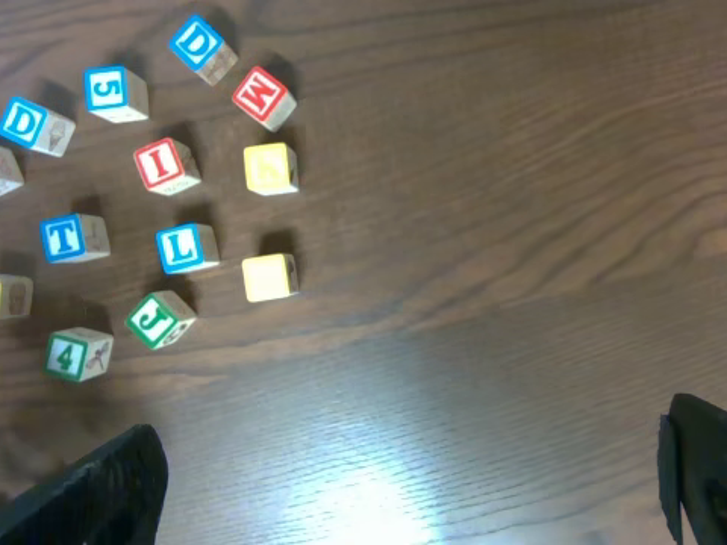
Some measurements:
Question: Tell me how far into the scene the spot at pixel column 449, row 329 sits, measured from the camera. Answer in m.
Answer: 0.369 metres

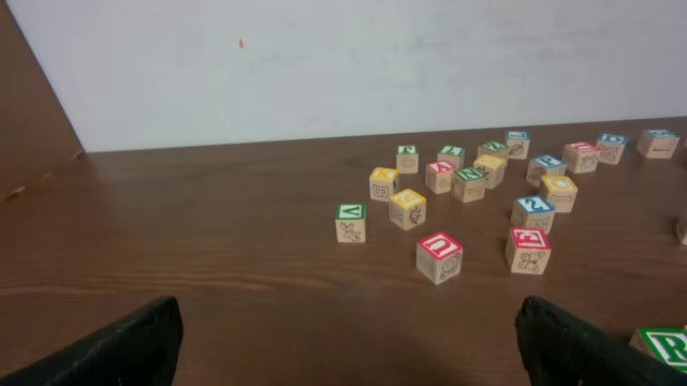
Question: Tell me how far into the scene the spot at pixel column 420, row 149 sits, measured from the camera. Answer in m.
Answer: 0.552 metres

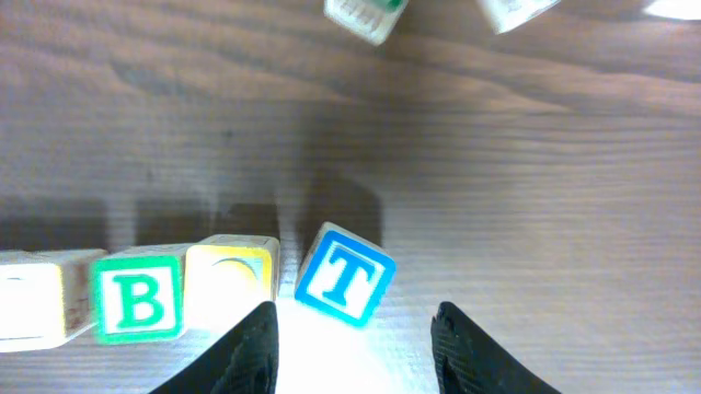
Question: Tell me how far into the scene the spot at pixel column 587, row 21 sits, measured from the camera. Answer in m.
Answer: 0.175 metres

